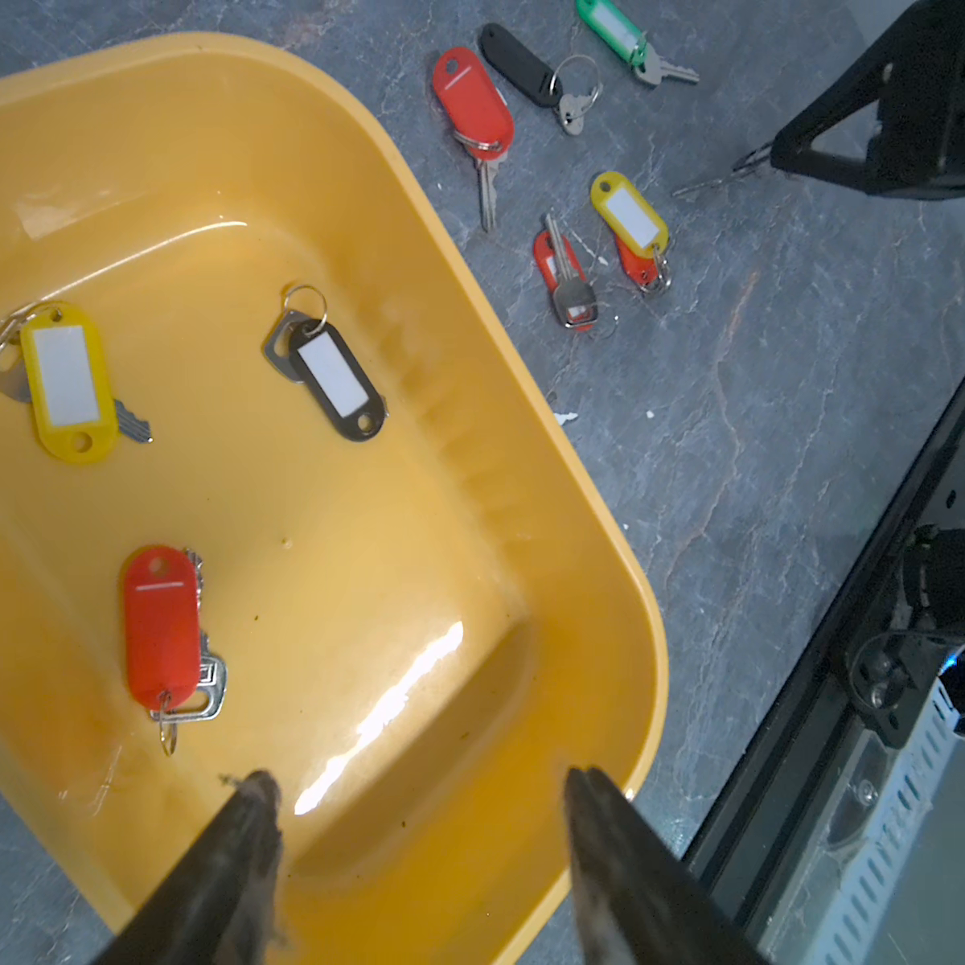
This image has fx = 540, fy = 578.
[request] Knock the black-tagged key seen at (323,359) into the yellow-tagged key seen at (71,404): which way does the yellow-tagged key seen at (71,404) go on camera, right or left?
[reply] Left.
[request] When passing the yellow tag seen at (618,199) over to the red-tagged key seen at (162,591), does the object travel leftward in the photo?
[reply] Yes.
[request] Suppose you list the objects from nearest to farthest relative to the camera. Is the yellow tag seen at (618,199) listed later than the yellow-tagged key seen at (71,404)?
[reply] Yes.
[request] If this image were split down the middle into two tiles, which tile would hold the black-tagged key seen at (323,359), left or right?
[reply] Left.
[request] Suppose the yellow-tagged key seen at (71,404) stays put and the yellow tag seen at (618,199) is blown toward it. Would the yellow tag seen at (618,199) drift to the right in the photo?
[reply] No.
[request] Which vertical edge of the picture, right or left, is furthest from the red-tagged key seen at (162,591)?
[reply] Right.
